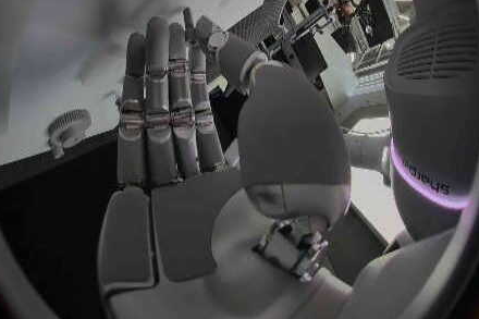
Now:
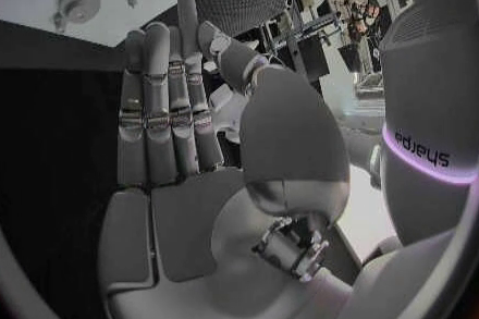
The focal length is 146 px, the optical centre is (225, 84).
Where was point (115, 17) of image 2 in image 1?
[110, 112]
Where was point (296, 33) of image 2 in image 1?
[289, 36]
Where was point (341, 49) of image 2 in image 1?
[334, 34]
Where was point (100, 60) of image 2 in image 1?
[102, 138]
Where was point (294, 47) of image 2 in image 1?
[289, 50]
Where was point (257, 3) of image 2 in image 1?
[250, 36]
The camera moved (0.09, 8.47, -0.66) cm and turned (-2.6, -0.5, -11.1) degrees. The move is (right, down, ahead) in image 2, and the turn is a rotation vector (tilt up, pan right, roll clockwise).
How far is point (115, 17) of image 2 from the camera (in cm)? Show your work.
In image 1: (110, 112)
Lens distortion: too large to triangulate
Depth ~ 20.4 cm
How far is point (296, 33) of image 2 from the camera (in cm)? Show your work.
In image 1: (289, 36)
Lens distortion: too large to triangulate
Depth ~ 108.9 cm
